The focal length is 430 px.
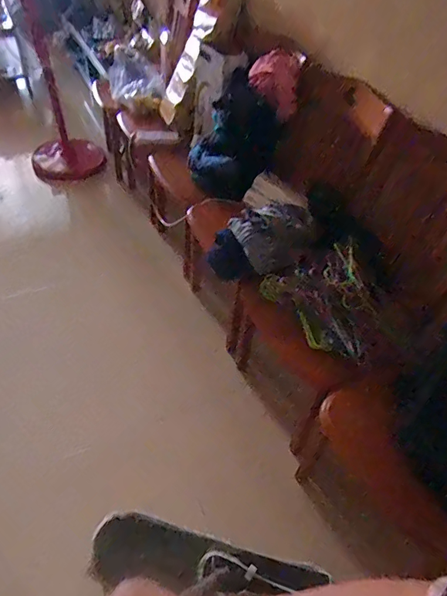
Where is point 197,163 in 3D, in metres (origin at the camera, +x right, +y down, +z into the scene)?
(-0.101, -0.530, 1.699)

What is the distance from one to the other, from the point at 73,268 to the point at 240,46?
144.5 cm

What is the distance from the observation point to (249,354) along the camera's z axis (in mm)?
1509

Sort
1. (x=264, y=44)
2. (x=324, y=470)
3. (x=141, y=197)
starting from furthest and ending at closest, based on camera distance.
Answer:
(x=141, y=197), (x=264, y=44), (x=324, y=470)

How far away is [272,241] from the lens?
128.3 cm

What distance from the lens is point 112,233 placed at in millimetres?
2541

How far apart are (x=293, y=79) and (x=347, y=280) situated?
0.748 metres

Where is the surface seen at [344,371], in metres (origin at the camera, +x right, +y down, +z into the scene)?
(0.335, 0.205, 1.194)

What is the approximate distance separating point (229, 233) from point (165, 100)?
0.986 metres

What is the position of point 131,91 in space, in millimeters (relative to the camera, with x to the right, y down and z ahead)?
(-447, -998, 2078)

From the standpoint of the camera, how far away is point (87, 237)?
2650 millimetres

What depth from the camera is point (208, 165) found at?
1669 millimetres

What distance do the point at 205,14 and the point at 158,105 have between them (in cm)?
43.9

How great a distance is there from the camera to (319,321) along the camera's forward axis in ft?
3.801

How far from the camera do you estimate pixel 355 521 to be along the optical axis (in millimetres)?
1008

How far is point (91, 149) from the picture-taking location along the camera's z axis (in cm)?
261.8

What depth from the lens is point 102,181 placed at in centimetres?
266.9

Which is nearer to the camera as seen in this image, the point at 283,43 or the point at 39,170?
the point at 283,43

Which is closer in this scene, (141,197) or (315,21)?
(315,21)

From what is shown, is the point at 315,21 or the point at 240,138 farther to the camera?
the point at 240,138

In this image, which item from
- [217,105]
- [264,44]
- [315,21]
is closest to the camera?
[315,21]

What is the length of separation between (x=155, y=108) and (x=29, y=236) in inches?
48.65

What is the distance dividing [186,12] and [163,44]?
0.601ft
